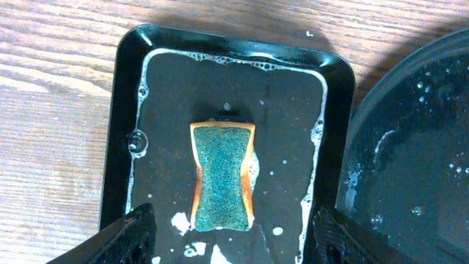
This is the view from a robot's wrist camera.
**Question:** I need to center on the sponge at (222, 139). Shift left or right?
**Answer:** Left for the sponge at (222, 139).

**Question:** Which ways, and how much each, should the gripper shift so its fingertips land on the wet rectangular tray at (194, 77)? Round it.
**Answer:** 4 cm to the left, 2 cm up and 14 cm forward to get there.

